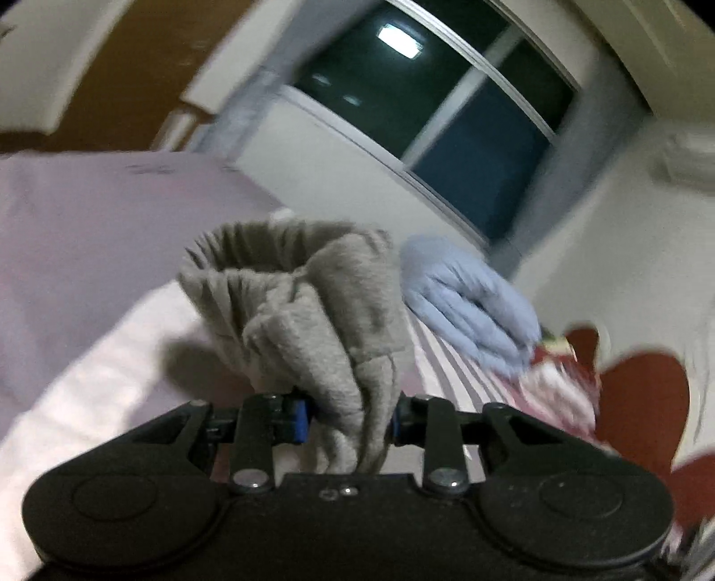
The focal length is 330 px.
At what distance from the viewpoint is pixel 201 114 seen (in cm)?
136.8

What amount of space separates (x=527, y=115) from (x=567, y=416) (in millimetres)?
1724

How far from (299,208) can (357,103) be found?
0.659 meters

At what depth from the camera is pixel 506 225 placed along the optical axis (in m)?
1.879

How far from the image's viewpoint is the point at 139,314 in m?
0.257

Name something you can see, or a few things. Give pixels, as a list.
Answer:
- window [447, 116]
- gray pants [309, 304]

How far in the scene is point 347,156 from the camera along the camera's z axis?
5.264 ft

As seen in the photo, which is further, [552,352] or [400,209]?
[400,209]

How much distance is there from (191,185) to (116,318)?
52.2 centimetres

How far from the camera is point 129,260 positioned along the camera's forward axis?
0.304 m

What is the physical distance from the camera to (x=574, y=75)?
1459 mm

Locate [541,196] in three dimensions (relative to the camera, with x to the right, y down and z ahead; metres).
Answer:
(1.137, -0.636, 1.662)

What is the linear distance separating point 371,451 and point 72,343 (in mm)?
214

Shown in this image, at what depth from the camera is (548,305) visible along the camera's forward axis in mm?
1840

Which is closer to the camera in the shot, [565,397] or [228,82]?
[565,397]

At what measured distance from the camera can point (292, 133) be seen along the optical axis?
152.3 cm

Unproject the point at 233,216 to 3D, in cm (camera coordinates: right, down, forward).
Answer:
(-24.8, -19.0, 67.4)

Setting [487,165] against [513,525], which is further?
[487,165]
